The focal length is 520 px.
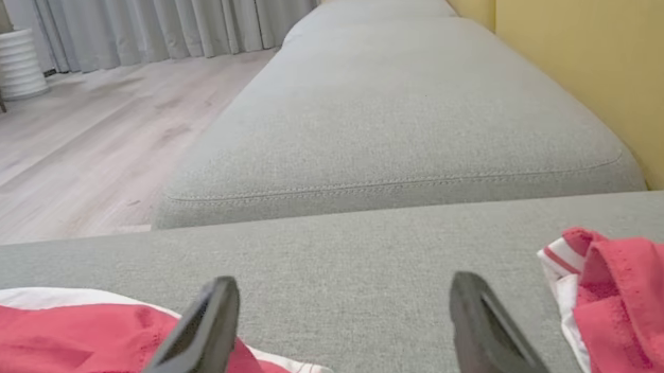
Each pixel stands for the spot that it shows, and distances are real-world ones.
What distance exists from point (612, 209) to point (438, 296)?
7.08 inches

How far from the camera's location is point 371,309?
10.49 inches

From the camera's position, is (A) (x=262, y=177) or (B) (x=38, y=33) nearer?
(A) (x=262, y=177)

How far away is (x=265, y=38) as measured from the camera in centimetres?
362.6

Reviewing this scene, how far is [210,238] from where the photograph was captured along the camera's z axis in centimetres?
38.5

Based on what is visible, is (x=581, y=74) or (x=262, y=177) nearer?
(x=262, y=177)

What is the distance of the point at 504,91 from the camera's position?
2.309 feet

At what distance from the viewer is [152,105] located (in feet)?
8.323

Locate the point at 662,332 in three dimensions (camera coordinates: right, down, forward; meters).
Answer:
(0.115, 0.051, 0.175)

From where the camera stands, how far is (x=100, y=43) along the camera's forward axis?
371.7cm

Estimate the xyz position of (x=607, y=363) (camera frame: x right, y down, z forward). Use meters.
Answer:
(0.101, 0.065, 0.184)

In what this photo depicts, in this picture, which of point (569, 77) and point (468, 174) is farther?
point (569, 77)

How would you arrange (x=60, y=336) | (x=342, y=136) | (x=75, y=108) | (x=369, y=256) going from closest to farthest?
(x=60, y=336)
(x=369, y=256)
(x=342, y=136)
(x=75, y=108)

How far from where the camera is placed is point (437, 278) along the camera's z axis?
29.1 cm

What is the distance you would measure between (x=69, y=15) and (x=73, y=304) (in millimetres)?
3960

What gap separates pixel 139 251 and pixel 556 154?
0.415 meters

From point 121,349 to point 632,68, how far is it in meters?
0.639

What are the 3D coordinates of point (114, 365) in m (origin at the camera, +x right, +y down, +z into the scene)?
(-0.073, 0.060, 0.169)

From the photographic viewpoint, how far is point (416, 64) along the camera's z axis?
86.9cm

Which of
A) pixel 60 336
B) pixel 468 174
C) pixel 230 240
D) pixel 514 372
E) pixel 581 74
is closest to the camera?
pixel 514 372

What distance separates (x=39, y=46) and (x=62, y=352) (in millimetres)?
4131

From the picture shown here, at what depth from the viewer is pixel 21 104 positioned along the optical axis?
2990 millimetres

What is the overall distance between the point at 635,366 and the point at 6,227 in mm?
1569
